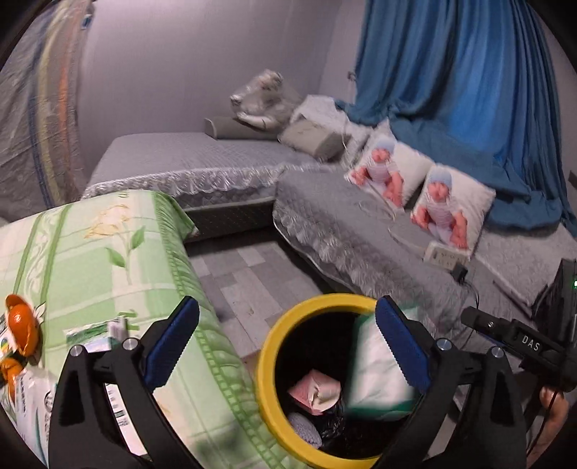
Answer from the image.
Query: Say the depth of pixel x=258, y=55. I need it in centimetres. Tell me briefly.
Result: Around 147.6 cm.
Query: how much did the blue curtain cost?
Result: i can't tell the price of the curtain from a photo.
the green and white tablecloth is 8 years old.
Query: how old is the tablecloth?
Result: the tablecloth is 8 years old.
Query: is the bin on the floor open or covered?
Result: it's open at the top, with no lid on it.
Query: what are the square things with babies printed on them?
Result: pillows
